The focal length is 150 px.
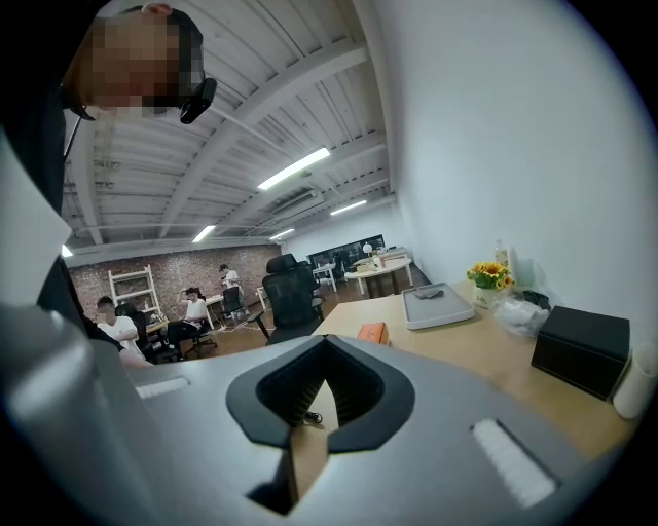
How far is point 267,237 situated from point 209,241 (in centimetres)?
179.9

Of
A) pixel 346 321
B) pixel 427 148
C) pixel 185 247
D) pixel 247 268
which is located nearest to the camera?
pixel 346 321

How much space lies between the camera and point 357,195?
4.52 meters

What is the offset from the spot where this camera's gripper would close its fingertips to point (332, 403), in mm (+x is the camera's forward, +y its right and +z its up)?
(192, 14, -294)

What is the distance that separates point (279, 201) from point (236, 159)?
6.313 ft

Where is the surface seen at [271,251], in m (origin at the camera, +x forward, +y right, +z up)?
(5.332, -2.056, 0.322)

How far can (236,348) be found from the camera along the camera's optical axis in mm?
2237

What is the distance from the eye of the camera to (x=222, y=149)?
1.40 meters

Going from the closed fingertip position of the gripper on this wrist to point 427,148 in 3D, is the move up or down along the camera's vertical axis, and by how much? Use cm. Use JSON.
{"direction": "up", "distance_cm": 105.2}

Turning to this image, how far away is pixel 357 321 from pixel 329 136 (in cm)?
277.9

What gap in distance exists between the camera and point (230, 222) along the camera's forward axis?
374.3 centimetres

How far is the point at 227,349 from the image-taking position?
7.346 feet

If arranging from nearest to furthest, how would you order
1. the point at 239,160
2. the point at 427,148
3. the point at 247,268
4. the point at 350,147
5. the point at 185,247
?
1. the point at 427,148
2. the point at 239,160
3. the point at 350,147
4. the point at 185,247
5. the point at 247,268

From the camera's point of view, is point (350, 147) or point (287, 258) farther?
point (350, 147)

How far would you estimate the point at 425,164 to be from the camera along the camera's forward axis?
50.91 inches

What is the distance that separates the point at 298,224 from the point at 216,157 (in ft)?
10.60

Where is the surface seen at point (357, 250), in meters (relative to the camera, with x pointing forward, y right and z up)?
(4.542, 0.815, 0.299)

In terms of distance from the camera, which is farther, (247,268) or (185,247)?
(247,268)

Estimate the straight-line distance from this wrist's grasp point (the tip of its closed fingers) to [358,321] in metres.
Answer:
0.68

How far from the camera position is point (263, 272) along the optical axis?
5086 millimetres

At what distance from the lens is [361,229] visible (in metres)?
4.53

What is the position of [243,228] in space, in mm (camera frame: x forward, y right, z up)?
(4479, -2725, 998)

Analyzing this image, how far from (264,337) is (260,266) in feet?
9.97

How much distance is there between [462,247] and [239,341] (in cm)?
355.9

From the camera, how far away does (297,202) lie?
3.91 metres

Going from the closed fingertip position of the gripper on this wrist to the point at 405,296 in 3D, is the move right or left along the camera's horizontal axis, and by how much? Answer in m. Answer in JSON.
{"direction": "right", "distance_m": 0.420}
